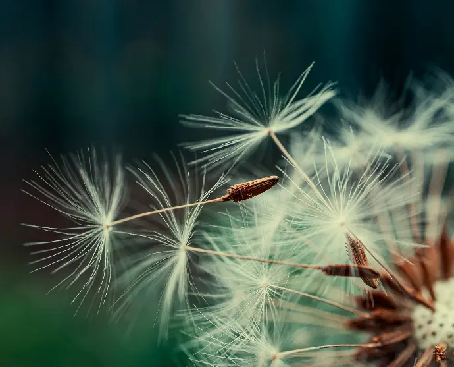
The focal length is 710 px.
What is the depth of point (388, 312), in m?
0.047
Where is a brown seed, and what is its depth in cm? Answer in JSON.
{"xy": [249, 189], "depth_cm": 4.5}
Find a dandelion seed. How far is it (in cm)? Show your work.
Position in the image: (166, 242)
Opposite edges: (160, 334), (182, 163)
Apparent size = sqrt((182 - 160)^2 + (334 - 163)^2) = 172 px
Actual size: about 1.3 cm
Depth = focal length * actual size / apparent size = 710 * 1.3 / 172 = 5.4 cm
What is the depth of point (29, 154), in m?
0.066
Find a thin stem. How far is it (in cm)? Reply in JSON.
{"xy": [254, 259], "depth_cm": 4.5}
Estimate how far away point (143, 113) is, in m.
0.068
